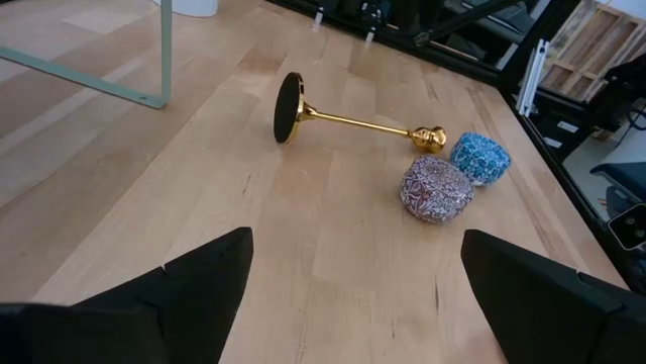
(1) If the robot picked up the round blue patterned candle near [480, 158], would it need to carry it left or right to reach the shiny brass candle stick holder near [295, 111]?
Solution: Left
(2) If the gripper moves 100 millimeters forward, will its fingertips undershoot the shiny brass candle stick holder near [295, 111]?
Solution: Yes
